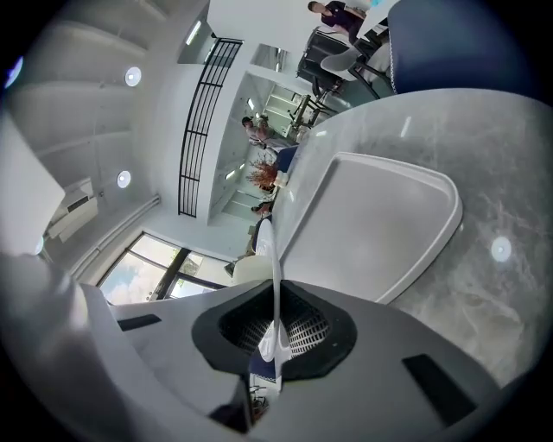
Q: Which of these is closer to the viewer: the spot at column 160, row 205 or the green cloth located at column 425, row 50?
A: green cloth not visible
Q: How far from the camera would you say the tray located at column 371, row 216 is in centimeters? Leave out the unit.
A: 17
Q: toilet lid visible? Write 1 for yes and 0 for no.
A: 0
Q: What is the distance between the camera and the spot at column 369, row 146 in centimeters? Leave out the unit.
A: 21
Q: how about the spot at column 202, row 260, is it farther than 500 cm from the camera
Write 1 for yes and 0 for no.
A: 0
